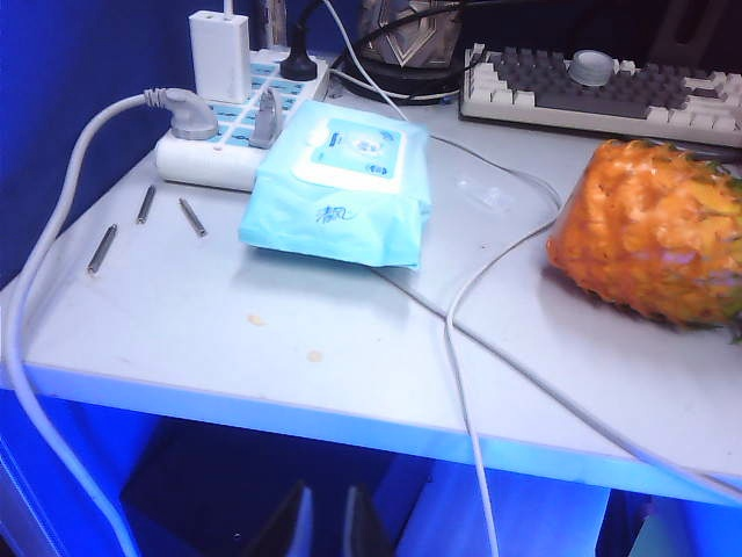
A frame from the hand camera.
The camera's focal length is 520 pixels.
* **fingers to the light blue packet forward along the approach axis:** 27.7 centimetres
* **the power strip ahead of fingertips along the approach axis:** 37.1 centimetres
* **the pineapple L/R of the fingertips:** Right
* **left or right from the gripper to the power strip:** Left
